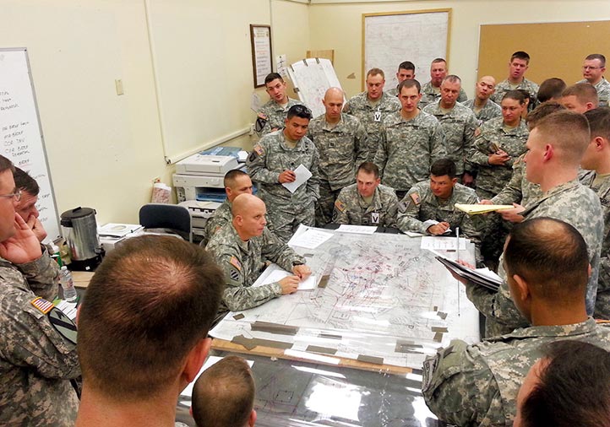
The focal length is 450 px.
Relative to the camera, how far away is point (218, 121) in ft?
15.9

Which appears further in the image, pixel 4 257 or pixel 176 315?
pixel 4 257

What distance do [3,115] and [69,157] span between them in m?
0.54

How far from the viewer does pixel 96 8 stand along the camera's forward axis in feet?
10.3

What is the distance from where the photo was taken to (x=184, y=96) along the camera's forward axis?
13.8ft

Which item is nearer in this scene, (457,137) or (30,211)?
(30,211)

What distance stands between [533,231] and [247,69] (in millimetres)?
4664

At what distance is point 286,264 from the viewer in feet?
8.32

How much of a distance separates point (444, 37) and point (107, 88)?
204 inches

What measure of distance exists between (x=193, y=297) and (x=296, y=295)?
5.08 ft

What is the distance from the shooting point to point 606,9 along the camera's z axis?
603 centimetres

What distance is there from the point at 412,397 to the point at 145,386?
1069 mm

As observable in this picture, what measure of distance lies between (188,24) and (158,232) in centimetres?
211

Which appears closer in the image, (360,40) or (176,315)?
(176,315)

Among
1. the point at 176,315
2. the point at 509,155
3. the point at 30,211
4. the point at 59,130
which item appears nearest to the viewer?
the point at 176,315

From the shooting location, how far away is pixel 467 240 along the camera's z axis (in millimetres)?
2984

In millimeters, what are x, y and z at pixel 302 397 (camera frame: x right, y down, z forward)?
(-7, 630, 1536)

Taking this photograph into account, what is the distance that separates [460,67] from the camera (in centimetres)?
673

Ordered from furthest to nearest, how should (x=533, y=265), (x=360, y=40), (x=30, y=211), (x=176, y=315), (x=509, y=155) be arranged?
(x=360, y=40) → (x=509, y=155) → (x=30, y=211) → (x=533, y=265) → (x=176, y=315)

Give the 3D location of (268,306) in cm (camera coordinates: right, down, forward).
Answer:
(-18, 45, 216)

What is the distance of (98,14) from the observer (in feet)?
10.4

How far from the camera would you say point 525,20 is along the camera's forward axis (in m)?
6.32

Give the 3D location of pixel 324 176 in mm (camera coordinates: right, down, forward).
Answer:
(190, -352, 4309)
